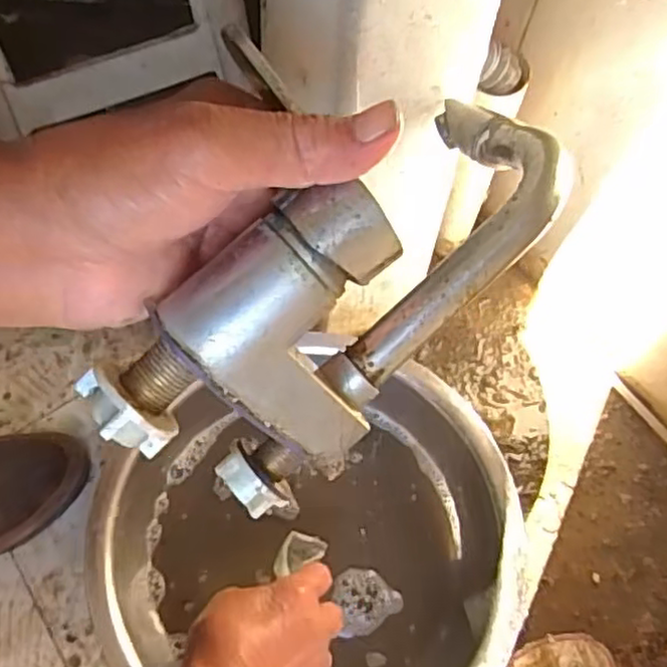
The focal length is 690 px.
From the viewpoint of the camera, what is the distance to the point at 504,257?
1.061ft

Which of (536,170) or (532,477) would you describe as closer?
(536,170)

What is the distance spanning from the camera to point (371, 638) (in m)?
0.60

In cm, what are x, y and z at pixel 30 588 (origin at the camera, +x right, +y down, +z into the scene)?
(-28.1, 23.4, 63.2)

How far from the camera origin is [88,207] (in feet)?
0.69

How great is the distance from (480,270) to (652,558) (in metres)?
0.48

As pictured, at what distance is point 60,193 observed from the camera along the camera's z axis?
0.683 ft

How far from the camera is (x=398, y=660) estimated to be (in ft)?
1.94

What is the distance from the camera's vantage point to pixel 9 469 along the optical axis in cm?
60.7

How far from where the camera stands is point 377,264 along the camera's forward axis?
0.812 feet

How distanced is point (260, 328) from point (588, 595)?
21.34 inches

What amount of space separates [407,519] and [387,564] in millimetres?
44

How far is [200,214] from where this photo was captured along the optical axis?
22.1cm

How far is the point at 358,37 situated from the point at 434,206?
199mm

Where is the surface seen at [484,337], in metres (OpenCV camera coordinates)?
(0.162, 0.002, 0.755)

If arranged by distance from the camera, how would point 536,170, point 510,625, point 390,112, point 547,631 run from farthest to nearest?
point 547,631 → point 510,625 → point 536,170 → point 390,112

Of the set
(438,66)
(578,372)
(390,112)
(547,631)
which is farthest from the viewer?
(578,372)

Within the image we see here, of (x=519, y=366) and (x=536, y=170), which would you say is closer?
(x=536, y=170)

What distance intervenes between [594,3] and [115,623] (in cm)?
59.2

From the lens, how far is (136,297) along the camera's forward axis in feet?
0.80

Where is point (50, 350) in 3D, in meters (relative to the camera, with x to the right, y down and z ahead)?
(-0.300, 0.017, 0.717)

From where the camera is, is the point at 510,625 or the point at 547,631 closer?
the point at 510,625

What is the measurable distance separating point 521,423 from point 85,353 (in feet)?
1.52
